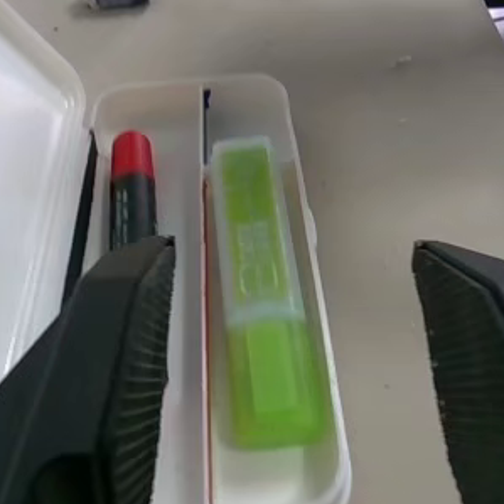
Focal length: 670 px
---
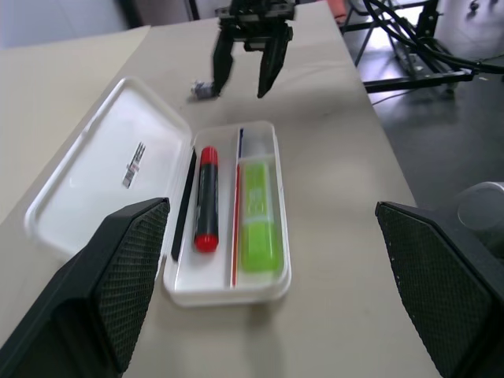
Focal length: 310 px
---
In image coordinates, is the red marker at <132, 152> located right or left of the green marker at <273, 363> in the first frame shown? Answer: left
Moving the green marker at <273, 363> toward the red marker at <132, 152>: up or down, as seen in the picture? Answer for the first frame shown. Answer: up
